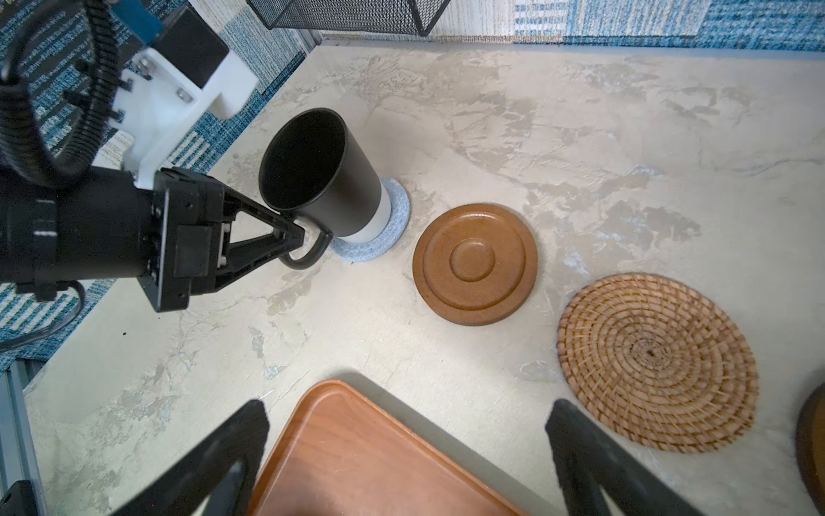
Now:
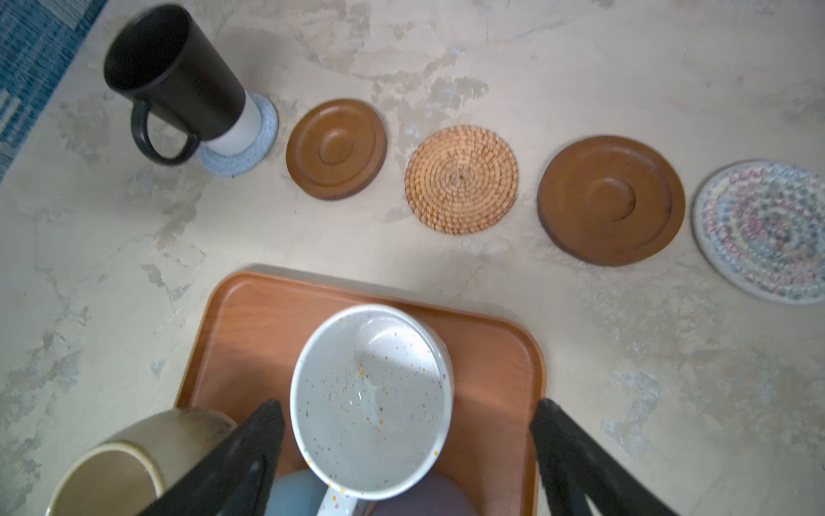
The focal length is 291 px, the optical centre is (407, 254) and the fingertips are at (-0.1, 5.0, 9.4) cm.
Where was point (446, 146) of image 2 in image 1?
[627, 300]
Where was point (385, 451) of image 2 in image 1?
out of view
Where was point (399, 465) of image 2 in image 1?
out of view
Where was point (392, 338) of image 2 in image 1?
out of view
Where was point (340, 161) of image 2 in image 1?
[475, 278]
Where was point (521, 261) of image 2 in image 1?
out of view
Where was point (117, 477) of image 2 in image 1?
out of view
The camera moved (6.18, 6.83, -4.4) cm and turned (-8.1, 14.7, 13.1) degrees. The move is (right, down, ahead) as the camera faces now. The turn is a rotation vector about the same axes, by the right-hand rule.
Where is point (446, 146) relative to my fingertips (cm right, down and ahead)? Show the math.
Same point in image 1: (627, 300)
Lens distortion: small
Corrected for the turn = (627, 300) rotated by (8.1, -14.7, -13.1) degrees = (527, 219)
Disparity in x = 527 - 446 = 81 px
Pixels from centre = 527 - 407 = 120 px
Depth = (focal length × move right - pixels from centre × move ahead) / disparity = (291 × 6.18 - 120 × (-4.4)) / 81 = (1798.38 - (-528)) / 81 = 2326.38 / 81 = 28.7 cm
Right of the camera ≈ 3.8 cm
Down from the camera ≈ -10.0 cm
Offset = (right, down, depth) - fingertips = (3.8, -10.0, 28.7) - (-0.1, 5.0, 9.4) = (3.9, -15.0, 19.3) cm
Would the fingertips close on that exact spot? no
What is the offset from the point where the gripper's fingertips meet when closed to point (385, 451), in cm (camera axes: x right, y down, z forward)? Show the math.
Same point in image 1: out of view, so can't triangulate
Depth by eye ≈ 18.8 cm
Right of the camera ≈ -1.4 cm
Down from the camera ≈ 11.9 cm
Offset = (right, down, depth) - fingertips = (-1.4, 11.9, 18.8) - (-0.1, 5.0, 9.4) = (-1.3, 6.9, 9.4) cm
Would the fingertips close on that exact spot? no
